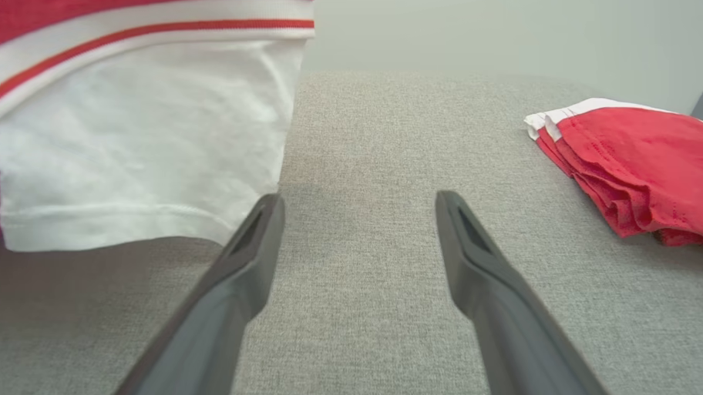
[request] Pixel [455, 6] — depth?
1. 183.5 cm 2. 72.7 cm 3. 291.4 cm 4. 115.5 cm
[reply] 2.
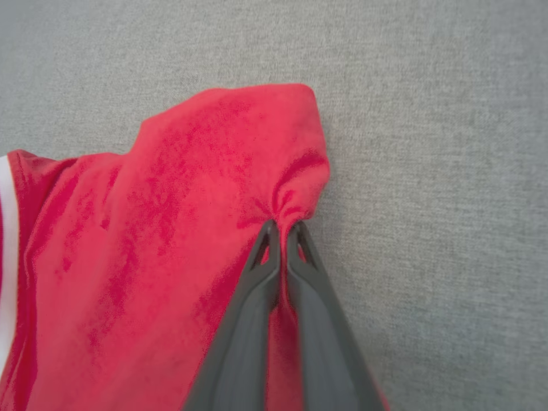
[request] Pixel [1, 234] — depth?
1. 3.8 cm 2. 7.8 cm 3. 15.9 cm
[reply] 3.
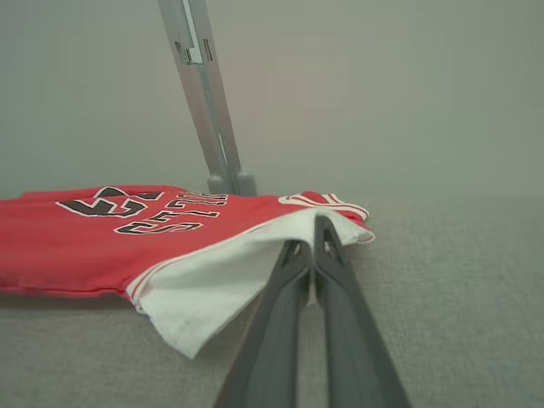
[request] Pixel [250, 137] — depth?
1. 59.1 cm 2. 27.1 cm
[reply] 1.
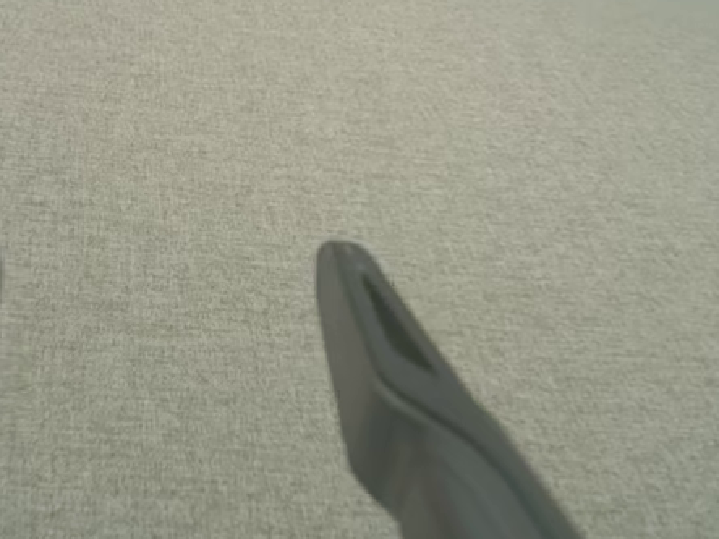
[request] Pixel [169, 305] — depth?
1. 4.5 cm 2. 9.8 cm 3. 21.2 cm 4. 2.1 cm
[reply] 3.
